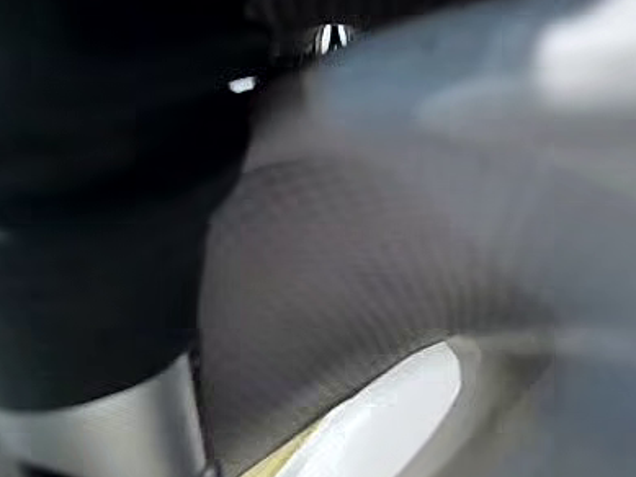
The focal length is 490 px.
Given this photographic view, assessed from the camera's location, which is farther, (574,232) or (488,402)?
(488,402)

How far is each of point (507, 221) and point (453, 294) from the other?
1.8 cm

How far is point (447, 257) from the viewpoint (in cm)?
7.2

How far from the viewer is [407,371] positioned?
0.111 meters

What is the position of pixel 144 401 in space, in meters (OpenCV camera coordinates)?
(-0.021, 0.020, 0.061)

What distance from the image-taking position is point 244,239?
68 millimetres

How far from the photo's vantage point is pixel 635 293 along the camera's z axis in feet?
0.213

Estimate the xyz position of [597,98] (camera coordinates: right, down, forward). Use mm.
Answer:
(28, -14, 48)

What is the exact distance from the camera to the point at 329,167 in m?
0.063

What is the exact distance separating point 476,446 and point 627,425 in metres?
0.025

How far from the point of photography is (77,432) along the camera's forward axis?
0.060 m

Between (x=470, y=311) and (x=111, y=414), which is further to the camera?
(x=470, y=311)

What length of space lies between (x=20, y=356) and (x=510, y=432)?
2.78 inches

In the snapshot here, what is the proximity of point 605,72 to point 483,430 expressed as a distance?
62mm

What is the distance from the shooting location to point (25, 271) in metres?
0.050

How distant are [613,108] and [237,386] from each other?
6.4cm

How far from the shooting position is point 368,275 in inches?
2.95

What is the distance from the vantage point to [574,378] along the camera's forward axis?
7.5 cm

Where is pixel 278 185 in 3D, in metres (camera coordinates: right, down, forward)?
(-0.005, -0.007, 0.065)

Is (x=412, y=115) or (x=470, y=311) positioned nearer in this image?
(x=412, y=115)
